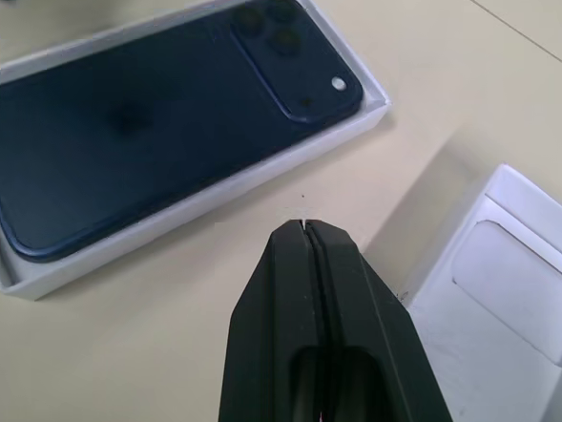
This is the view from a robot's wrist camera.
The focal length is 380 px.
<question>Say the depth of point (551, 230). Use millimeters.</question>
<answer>~182 millimeters.</answer>
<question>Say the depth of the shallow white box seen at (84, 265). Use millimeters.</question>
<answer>~140 millimeters.</answer>
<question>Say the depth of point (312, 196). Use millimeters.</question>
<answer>~178 millimeters.</answer>
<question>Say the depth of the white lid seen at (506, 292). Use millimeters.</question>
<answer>~174 millimeters.</answer>
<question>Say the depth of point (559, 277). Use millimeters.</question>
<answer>~181 millimeters.</answer>
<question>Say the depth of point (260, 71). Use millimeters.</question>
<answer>~174 millimeters.</answer>
